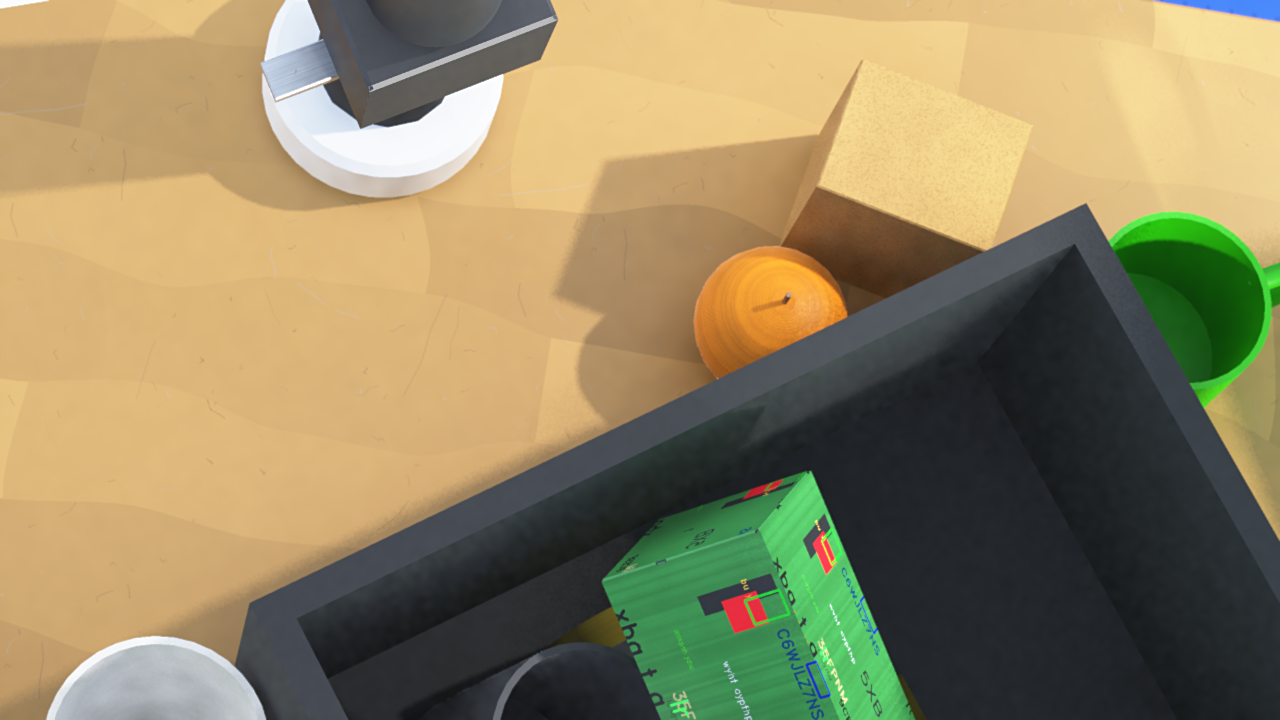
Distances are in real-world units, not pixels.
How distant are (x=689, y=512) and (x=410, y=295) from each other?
20.9 cm

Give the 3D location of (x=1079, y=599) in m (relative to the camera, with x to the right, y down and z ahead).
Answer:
(0.194, 0.106, 1.652)

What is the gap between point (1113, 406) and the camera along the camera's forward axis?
1556 millimetres

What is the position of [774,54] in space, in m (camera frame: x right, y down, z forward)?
(0.061, -0.140, 1.709)

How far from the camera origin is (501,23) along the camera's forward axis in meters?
1.188

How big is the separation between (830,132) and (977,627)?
8.92 inches

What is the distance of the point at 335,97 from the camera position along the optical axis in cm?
162.5

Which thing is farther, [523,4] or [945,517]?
[945,517]

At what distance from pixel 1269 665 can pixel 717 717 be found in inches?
9.38

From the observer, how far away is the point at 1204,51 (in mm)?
1743

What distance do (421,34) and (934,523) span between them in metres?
0.554

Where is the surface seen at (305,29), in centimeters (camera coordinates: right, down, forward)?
(-14.7, -14.5, 164.0)

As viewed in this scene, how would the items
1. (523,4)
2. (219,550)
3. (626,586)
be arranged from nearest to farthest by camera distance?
(523,4)
(626,586)
(219,550)

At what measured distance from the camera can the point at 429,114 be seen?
163.7cm

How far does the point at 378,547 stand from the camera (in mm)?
1438

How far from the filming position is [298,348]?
163.4 cm

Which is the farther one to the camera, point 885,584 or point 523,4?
point 885,584

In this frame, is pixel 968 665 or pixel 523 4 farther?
pixel 968 665

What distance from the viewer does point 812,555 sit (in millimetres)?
1463

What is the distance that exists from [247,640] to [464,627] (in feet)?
0.517

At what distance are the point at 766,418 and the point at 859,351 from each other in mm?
58

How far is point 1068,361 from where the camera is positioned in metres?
1.580

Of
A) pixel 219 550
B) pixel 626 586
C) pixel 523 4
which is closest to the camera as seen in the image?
pixel 523 4
